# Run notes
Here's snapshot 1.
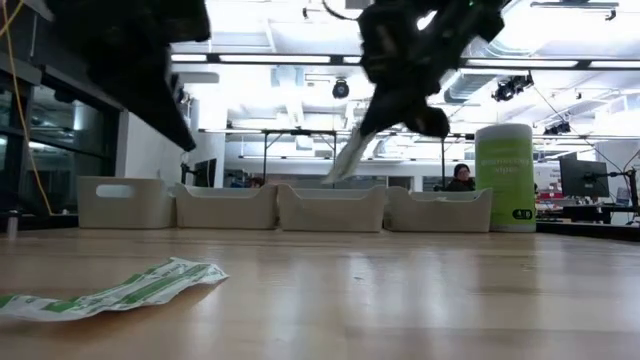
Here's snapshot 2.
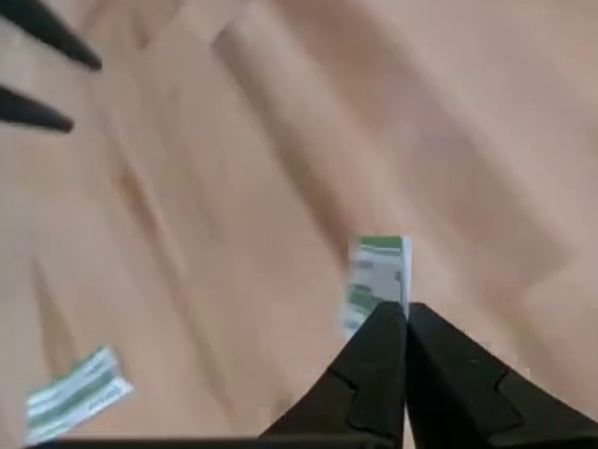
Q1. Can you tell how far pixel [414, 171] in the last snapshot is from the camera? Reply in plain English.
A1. Pixel [414, 171] in the last snapshot sits about 243 mm away.

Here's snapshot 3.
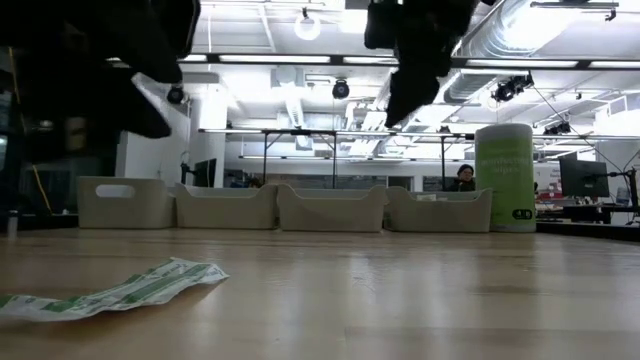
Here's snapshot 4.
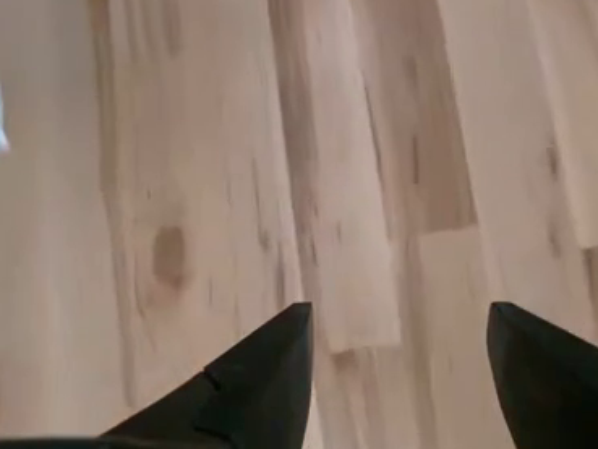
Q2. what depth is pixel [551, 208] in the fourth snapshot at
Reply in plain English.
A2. I'd estimate 238 mm.

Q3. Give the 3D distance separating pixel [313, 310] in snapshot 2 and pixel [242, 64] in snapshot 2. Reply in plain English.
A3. About 152 mm.

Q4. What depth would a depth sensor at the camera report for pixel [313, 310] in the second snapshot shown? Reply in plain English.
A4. I'd estimate 259 mm.

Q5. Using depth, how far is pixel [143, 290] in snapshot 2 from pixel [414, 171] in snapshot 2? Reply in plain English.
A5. 179 mm

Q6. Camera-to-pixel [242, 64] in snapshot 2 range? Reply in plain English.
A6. About 314 mm.

